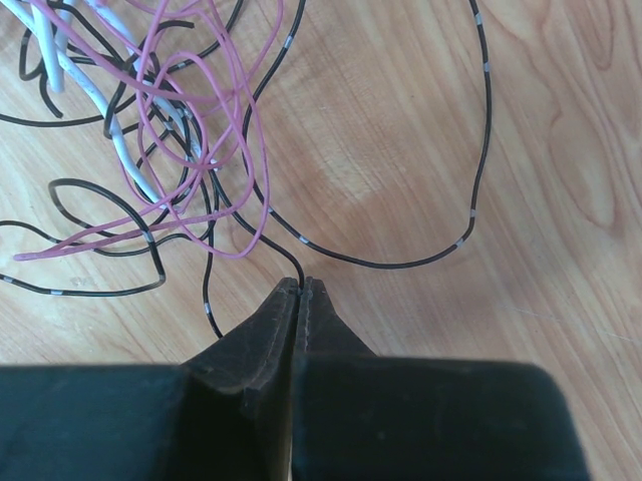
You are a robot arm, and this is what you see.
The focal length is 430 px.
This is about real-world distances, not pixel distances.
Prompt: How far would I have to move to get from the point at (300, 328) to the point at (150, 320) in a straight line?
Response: 9.2 cm

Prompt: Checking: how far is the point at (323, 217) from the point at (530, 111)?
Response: 7.3 cm

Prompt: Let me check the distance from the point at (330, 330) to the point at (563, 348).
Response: 11.7 cm

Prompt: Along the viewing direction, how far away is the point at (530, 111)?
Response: 13.4 cm

